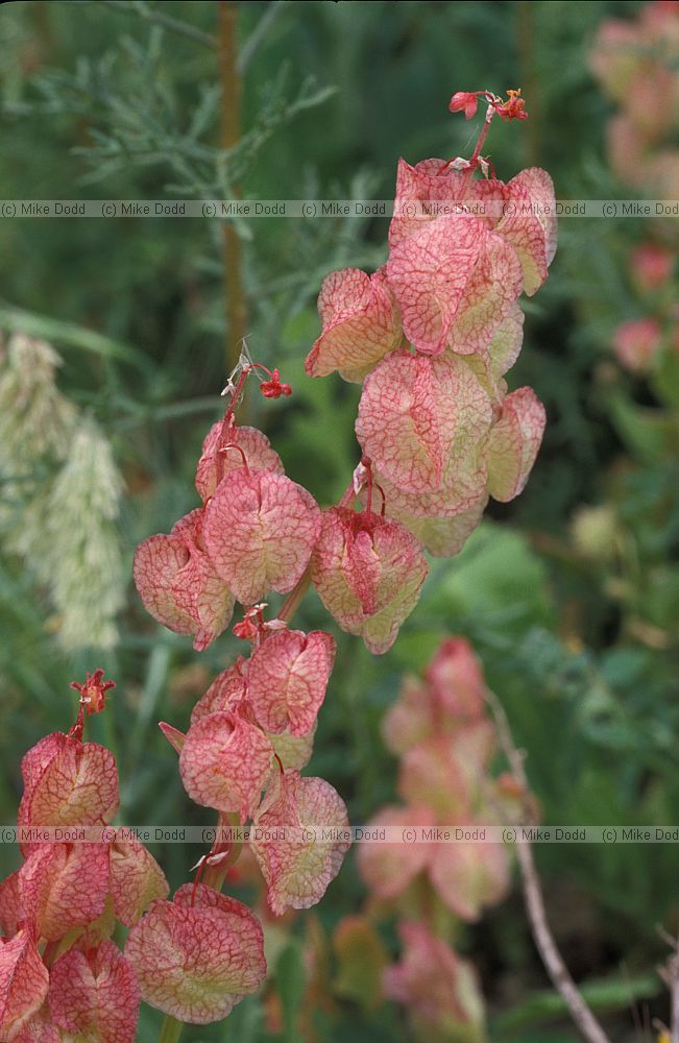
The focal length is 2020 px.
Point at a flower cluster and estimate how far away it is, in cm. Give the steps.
Location: (339, 549)
Edges: (151, 999), (514, 92)
Size in the image = √((514 - 151)² + (999 - 92)²) = 977 px
Actual size ≈ 13.5 cm
Depth = focal length × actual size / size in the image = 2020 × 13.5 / 977 = 27.9 cm
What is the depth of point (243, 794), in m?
0.270
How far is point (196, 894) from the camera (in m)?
0.282
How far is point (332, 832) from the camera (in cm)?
28.3
